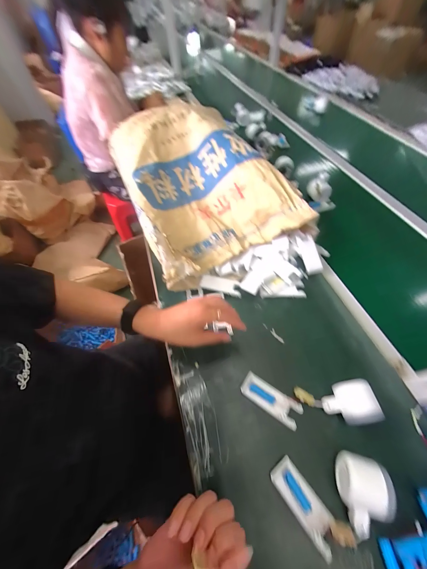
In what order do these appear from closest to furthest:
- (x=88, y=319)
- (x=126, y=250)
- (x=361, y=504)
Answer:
(x=361, y=504) → (x=88, y=319) → (x=126, y=250)

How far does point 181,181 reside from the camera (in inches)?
26.26

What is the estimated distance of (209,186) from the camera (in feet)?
2.143

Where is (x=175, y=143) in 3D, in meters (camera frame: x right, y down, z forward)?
(-0.126, -0.467, 0.706)

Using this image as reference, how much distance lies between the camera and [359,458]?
31.7 centimetres

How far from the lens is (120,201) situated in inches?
50.91

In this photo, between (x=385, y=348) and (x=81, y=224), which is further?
(x=81, y=224)

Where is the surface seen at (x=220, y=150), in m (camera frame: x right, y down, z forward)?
(0.019, -0.371, 0.586)

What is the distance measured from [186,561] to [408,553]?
293mm

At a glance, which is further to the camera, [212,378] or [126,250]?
[126,250]

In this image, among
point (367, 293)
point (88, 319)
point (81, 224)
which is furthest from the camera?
point (81, 224)

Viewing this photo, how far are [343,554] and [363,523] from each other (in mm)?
58

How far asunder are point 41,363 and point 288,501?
1.312 ft

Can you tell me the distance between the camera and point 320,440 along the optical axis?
355 mm

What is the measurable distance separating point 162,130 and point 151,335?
667 mm

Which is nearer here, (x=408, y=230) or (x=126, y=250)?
(x=408, y=230)

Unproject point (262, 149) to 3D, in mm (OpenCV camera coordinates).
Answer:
(208, -567, 892)

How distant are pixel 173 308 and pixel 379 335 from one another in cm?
42.0

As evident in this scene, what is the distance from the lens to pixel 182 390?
0.408 meters

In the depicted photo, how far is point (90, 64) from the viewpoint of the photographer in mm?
836

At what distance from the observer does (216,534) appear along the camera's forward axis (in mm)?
233

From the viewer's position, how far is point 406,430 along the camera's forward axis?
365 mm
